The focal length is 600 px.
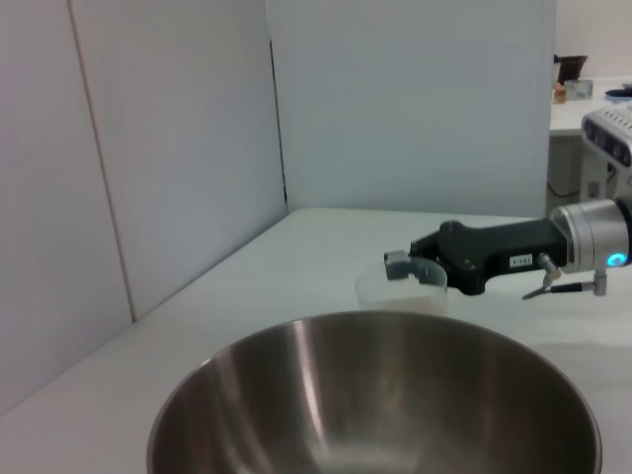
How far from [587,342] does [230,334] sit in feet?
1.052

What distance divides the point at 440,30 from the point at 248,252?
400 mm

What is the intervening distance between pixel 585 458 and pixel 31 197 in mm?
441

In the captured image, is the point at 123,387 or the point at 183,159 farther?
the point at 183,159

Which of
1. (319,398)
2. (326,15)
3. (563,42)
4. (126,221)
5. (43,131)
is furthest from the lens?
(563,42)

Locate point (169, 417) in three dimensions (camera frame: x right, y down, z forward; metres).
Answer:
(-0.075, 0.096, 0.326)

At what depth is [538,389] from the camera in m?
0.341

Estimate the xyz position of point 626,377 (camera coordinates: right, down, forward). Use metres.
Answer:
(0.243, 0.106, 0.465)

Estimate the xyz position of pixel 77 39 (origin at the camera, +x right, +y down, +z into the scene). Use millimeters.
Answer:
(-203, -175, 532)

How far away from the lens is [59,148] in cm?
52.4

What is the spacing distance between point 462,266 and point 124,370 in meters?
0.309

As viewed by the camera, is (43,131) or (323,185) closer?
(43,131)

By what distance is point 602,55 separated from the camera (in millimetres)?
2444

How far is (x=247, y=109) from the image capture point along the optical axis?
82.2cm

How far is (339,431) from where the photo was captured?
409 mm

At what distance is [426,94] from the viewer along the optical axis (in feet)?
2.818

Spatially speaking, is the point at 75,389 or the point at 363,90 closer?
the point at 75,389

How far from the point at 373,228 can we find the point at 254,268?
0.634 feet

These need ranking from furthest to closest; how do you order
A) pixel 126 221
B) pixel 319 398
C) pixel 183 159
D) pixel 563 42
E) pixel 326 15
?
pixel 563 42
pixel 326 15
pixel 183 159
pixel 126 221
pixel 319 398

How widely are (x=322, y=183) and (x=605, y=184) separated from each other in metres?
1.050

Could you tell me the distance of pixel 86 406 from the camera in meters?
0.494

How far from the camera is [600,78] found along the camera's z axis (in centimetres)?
235.3

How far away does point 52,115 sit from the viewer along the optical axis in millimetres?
514
